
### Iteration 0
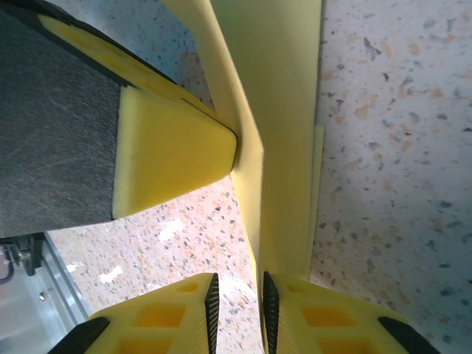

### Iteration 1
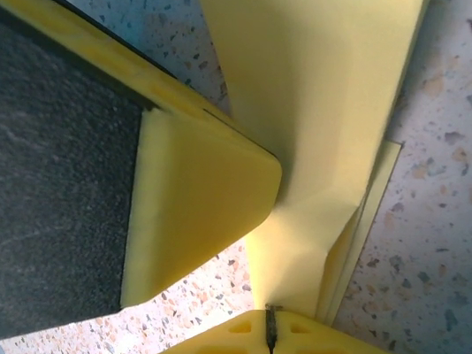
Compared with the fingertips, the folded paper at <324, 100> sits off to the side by 1 cm right.
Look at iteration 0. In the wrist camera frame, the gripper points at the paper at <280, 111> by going up.
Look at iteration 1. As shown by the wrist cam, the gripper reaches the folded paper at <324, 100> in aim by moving up.
